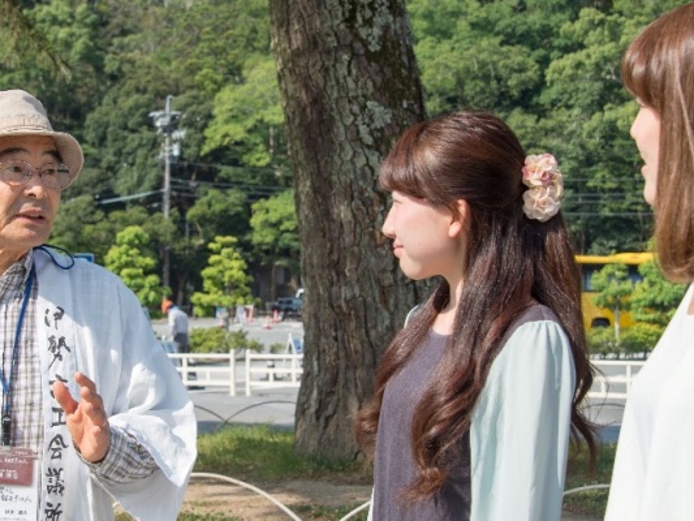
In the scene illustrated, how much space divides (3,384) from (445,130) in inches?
43.5

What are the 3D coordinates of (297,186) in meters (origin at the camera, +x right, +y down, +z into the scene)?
(-0.29, -0.43, 7.71)

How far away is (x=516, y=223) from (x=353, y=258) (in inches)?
195

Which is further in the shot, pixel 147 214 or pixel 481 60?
pixel 147 214

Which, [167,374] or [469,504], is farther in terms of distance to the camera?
[167,374]

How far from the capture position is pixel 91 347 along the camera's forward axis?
9.51 feet

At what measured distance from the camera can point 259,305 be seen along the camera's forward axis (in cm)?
5479

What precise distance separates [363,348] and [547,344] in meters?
5.30

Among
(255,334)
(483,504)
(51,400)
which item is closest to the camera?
(483,504)

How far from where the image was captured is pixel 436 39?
153 feet

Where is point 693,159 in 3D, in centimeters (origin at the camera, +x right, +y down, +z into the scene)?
(45, -13, 174)

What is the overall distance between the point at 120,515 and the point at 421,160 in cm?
430

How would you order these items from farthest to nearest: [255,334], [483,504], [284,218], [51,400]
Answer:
[284,218] > [255,334] > [51,400] > [483,504]

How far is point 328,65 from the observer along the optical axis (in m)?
7.32

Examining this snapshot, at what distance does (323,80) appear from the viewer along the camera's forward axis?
734 cm

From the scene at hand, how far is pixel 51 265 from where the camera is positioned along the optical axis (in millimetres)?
3013

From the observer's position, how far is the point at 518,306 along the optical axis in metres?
2.44

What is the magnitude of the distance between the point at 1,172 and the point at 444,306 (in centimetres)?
103

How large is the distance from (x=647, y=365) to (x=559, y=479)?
1.60 feet

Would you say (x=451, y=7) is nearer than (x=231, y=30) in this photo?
Yes

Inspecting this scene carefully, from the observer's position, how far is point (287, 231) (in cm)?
4953

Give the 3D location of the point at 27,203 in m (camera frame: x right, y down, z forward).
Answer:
(-0.70, -0.13, 2.88)

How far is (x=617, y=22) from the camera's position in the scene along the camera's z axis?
3838 cm
